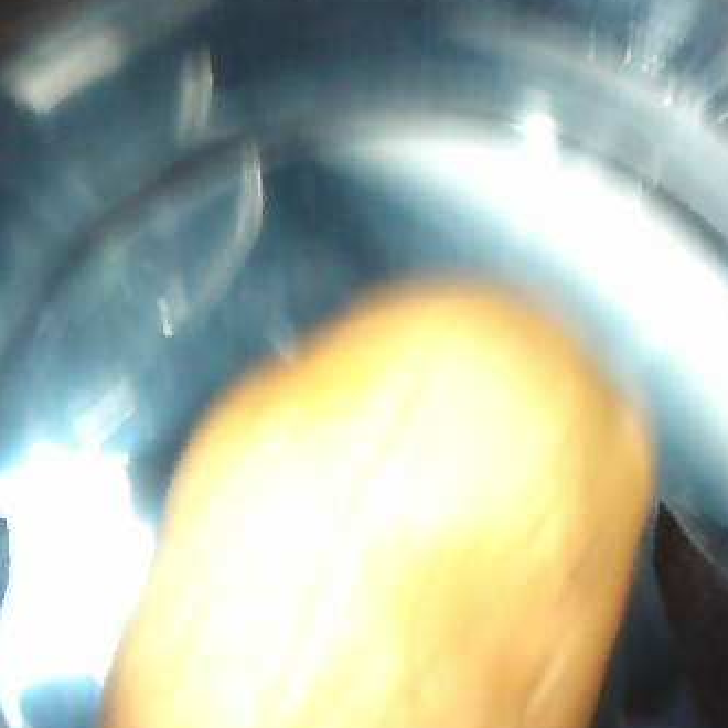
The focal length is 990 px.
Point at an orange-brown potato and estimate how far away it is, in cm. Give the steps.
Pixel: (371, 579)
Endpoints: (161, 527), (614, 638)
Size in the image = sqrt((614 - 161)^2 + (638 - 527)^2) = 466 px
Physical size: about 4.1 cm
Depth = focal length * physical size / size in the image = 990 * 4.1 / 466 = 8.7 cm
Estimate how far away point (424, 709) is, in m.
0.081
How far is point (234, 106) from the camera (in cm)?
15.6
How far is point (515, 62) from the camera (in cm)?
15.0
